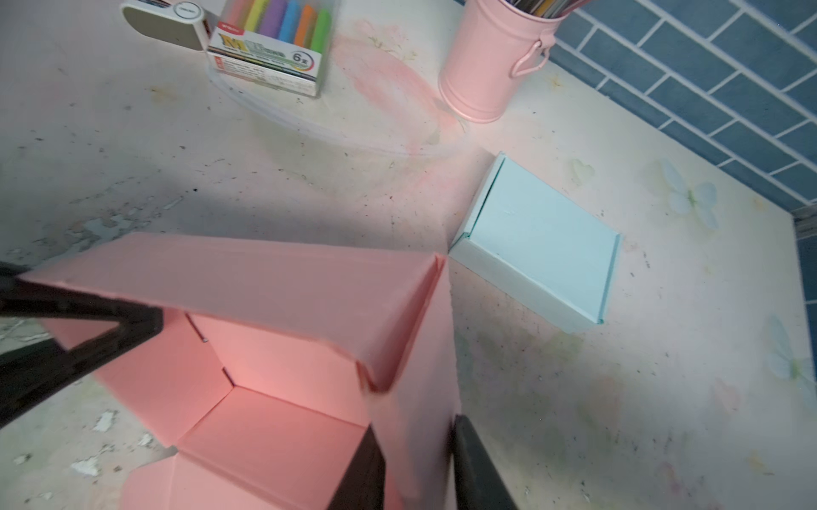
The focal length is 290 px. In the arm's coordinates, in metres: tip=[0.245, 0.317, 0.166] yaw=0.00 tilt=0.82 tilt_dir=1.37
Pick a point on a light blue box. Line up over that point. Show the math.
Light blue box: pixel (529, 239)
Spot straight below the gripper: (412, 431)
Offset right in the picture ≈ 0.138 m
Offset up in the picture ≈ 0.128 m
Picture right, in the arm's axes = (cos(yaw), sin(yaw)) = (cos(0.00), sin(0.00)) = (1.000, 0.000)
Picture up, in the arm's axes = (-sin(yaw), cos(yaw)) = (0.000, 1.000)
Move = offset right × picture right + offset up × picture up = 0.138 × (1.000, 0.000) + 0.128 × (0.000, 1.000) = (0.138, 0.128) m
Target = tip + move = (0.245, 0.317) + (0.138, 0.128) = (0.383, 0.445) m
Distance to move = √(0.138² + 0.128²) = 0.188 m
Lined up already (within 0.02 m)? 0.188 ≥ 0.02, so no
